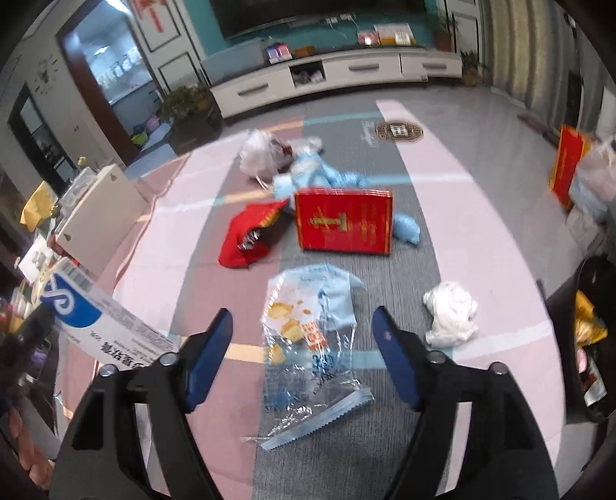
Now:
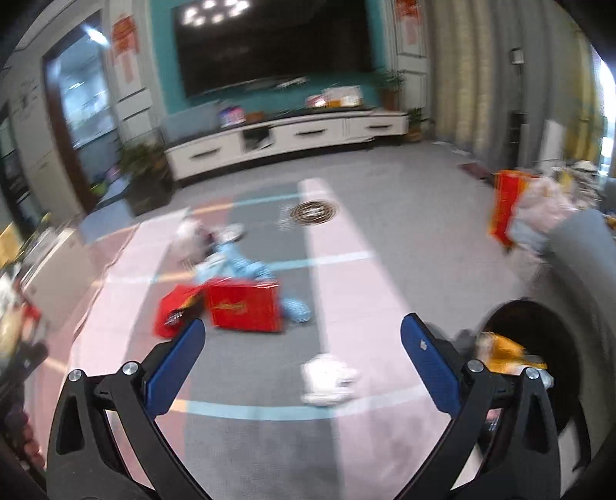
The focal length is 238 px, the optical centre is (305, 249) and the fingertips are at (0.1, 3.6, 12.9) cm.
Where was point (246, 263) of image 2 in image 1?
[338, 174]
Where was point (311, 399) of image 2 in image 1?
[440, 336]
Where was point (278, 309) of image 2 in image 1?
[391, 225]
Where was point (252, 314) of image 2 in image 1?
[357, 231]
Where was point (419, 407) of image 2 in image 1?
[544, 349]
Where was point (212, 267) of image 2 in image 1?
[298, 177]
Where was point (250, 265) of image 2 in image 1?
[346, 175]
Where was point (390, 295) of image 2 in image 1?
[499, 223]
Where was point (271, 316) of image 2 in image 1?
[382, 233]
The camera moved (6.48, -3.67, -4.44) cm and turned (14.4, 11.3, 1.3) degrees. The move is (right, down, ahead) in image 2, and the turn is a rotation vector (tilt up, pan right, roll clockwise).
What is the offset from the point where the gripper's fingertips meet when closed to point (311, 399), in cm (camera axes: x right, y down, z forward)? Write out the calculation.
Match in image 1: (440, 336)
Lens distortion: too large to triangulate
Depth by eye ≈ 18.6 cm
Right of the camera ≈ 0.5 cm
Down from the camera ≈ 13.6 cm
From the fingertips = (right, down, depth) - fingertips = (0.5, 13.6, 18.6) - (0.1, 3.6, 12.9) = (0.4, 10.0, 5.7) cm
Between the fingers? no
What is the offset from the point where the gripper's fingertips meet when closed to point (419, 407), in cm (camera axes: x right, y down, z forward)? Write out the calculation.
Match in image 1: (544, 349)
Lens distortion: too large to triangulate
Depth by eye ≈ 17.4 cm
Right of the camera ≈ 11.1 cm
Down from the camera ≈ 15.4 cm
From the fingertips = (right, down, depth) - fingertips = (11.1, 15.4, 17.4) - (0.1, 3.6, 12.9) = (11.0, 11.8, 4.5) cm
Between the fingers? no
